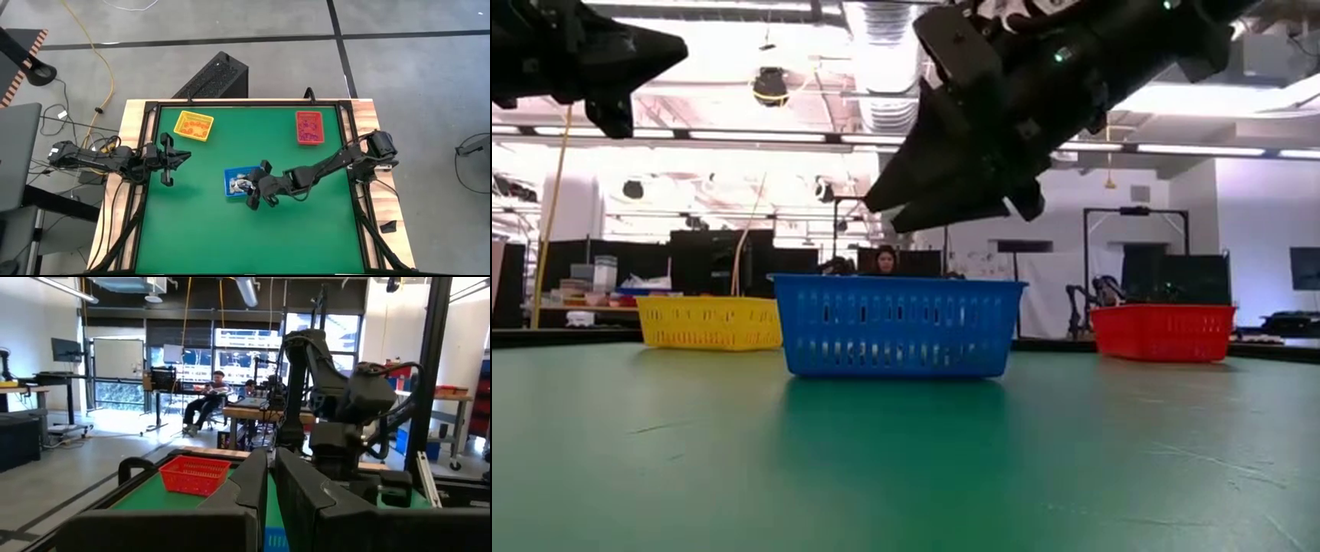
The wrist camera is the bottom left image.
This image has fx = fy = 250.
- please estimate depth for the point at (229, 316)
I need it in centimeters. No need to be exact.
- 449 centimeters.
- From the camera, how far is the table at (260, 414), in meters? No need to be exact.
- 1.99 meters.
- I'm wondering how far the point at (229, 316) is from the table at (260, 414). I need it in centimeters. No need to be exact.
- 311 centimeters.
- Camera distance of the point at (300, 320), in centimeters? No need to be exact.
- 446 centimeters.
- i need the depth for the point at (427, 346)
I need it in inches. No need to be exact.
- 25 inches.
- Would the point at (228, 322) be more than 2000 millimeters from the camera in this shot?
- Yes.
